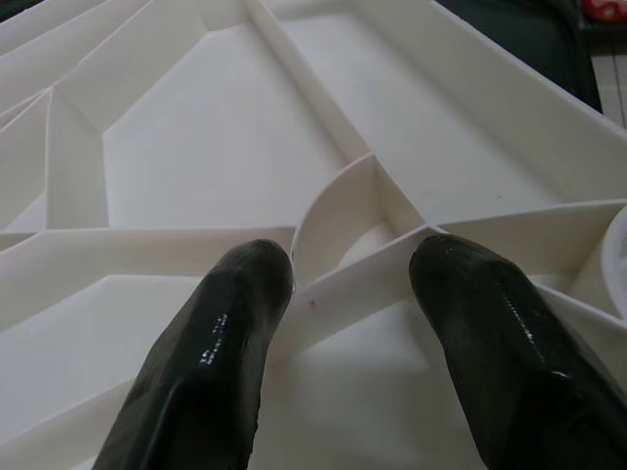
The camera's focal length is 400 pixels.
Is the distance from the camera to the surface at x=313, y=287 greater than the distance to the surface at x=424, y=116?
No.
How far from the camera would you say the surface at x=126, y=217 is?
15 cm.
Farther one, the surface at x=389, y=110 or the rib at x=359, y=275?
The surface at x=389, y=110.
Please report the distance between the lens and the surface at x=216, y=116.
18 cm.
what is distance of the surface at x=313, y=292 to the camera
10 cm.
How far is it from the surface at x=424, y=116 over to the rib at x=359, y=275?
9 cm.
